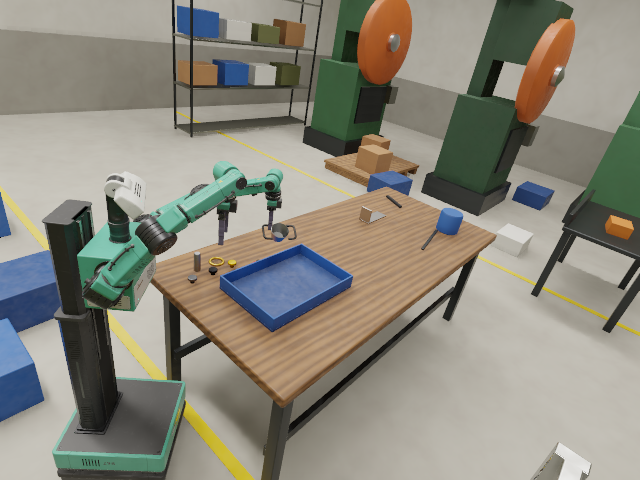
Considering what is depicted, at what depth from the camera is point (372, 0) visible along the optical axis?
18.040ft

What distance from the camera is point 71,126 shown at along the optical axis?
18.469 ft

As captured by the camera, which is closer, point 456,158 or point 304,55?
point 456,158

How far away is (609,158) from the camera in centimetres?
495.4

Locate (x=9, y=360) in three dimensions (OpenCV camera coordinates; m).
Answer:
(-1.468, 0.570, 1.865)

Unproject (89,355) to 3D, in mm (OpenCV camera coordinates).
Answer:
(-861, 431, 1474)

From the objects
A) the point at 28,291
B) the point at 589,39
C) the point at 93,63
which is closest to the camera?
the point at 28,291

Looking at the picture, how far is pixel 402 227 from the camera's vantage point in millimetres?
2651

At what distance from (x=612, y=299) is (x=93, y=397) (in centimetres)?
437.2

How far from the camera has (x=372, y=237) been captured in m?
2.456

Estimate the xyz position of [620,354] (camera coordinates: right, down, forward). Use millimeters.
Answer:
(2365, 901, 3104)

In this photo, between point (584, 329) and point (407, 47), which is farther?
point (407, 47)

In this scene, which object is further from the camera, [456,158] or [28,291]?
[456,158]

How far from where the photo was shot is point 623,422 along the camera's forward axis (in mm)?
2506

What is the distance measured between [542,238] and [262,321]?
4403 millimetres

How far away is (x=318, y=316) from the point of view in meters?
1.728

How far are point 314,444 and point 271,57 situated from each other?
8321 millimetres

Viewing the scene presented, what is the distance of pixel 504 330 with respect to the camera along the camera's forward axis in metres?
3.133

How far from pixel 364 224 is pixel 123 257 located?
1.711 meters

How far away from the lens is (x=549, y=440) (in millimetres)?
2298

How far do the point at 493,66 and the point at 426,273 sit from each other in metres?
3.898

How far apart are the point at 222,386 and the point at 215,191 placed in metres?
1.497

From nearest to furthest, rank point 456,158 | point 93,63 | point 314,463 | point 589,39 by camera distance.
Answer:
point 314,463
point 456,158
point 93,63
point 589,39
